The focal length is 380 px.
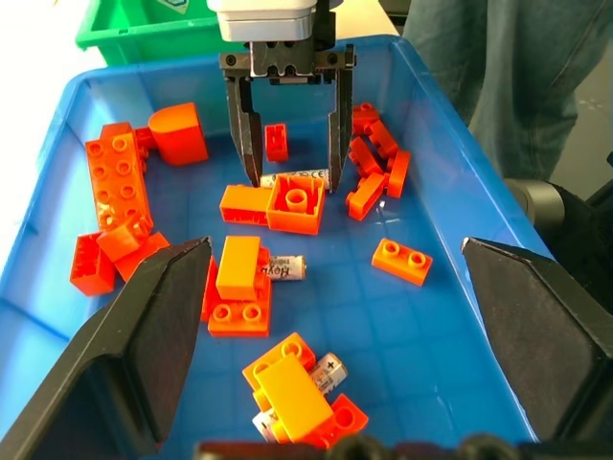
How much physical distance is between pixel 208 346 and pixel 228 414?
0.036 meters

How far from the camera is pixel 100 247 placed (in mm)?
207

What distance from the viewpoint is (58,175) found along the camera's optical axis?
0.208 metres

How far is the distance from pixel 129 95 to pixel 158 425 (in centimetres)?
25.8

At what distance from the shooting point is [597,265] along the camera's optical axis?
1.044 feet

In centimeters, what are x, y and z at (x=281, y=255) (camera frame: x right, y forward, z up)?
(-1.4, 22.8, -1.5)

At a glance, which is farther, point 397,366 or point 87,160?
point 87,160

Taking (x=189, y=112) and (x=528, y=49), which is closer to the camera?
(x=189, y=112)

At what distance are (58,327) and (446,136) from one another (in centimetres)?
22.5

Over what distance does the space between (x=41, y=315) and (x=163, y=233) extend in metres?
0.084

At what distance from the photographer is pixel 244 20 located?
159 millimetres

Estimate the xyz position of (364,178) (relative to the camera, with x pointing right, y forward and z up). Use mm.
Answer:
(39, 248, 34)

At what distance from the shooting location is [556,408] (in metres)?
0.066

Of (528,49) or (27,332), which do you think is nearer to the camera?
(27,332)

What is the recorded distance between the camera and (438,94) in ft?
0.745

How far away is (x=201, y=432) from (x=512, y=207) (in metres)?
0.176

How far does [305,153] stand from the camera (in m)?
0.279

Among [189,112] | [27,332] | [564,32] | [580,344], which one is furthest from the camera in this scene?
[564,32]

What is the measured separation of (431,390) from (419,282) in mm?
57

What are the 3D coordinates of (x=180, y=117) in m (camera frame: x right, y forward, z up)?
(-0.087, 0.263, 0.079)

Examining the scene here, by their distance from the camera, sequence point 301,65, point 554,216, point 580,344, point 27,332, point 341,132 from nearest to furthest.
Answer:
point 580,344 → point 27,332 → point 301,65 → point 341,132 → point 554,216

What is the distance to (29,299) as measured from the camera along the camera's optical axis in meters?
0.167

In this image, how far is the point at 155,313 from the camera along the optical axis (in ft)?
0.220
